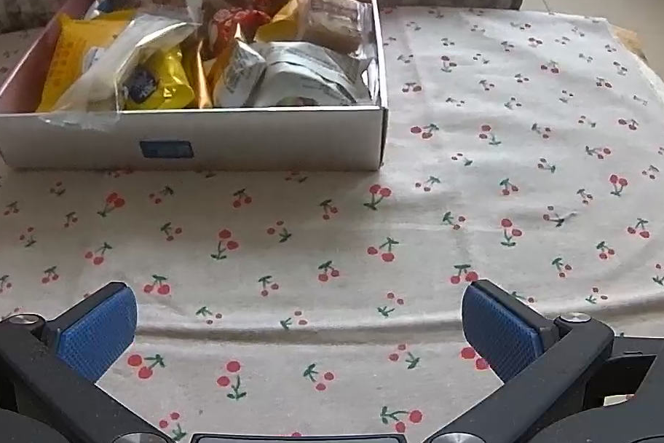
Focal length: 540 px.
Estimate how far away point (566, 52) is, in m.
0.401
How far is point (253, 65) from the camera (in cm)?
31.0
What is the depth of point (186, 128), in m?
0.302
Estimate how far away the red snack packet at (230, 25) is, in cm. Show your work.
Real size ≈ 4.4 cm
Opposite edges: (207, 37), (262, 11)
Size in pixels = √((262 - 207)² + (37 - 11)²) = 61 px
Distance = focal length × real size / size in pixels = 540 × 4.4 / 61 = 39.0 cm
